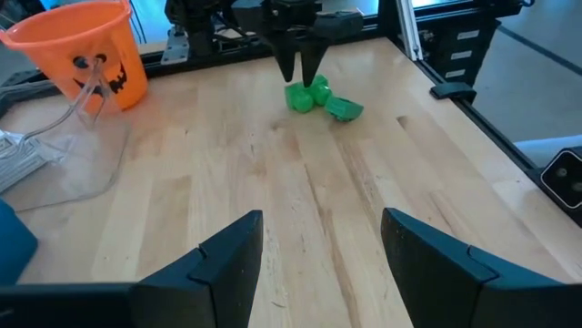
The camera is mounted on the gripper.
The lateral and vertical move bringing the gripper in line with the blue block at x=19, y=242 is 28.7 cm to the left and 11.7 cm down.
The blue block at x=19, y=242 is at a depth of 29.4 cm.
